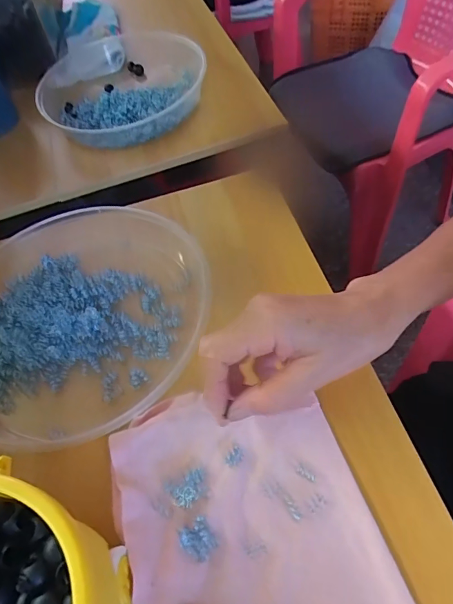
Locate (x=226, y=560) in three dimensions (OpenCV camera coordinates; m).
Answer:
(0.000, 0.162, 0.253)

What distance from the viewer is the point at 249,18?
105.4cm

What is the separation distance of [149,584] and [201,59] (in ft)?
1.930

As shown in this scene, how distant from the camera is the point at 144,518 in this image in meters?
0.265

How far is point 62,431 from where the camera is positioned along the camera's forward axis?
1.039 feet

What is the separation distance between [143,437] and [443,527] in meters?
0.205

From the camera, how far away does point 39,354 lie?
13.71 inches

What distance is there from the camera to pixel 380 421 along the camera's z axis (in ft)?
0.955

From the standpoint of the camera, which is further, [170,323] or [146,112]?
[146,112]

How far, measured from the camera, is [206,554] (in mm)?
254

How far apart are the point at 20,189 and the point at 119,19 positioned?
0.406 m

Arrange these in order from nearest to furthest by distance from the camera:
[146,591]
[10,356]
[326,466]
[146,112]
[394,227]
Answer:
1. [146,591]
2. [326,466]
3. [10,356]
4. [146,112]
5. [394,227]

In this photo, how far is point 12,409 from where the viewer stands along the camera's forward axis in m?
0.332

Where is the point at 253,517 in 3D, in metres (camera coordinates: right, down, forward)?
(0.017, 0.140, 0.263)

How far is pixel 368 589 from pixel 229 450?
0.113 meters

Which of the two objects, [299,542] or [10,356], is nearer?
[299,542]

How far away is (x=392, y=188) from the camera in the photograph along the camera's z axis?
0.792 m

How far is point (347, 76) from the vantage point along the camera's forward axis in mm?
864

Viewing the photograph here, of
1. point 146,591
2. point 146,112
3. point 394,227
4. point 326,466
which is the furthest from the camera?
point 394,227

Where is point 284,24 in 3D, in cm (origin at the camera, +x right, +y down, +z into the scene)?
(13.3, -64.1, 93.7)

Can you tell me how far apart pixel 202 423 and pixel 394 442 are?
136 millimetres

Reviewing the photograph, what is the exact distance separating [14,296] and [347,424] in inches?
12.67

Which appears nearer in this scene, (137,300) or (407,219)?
(137,300)
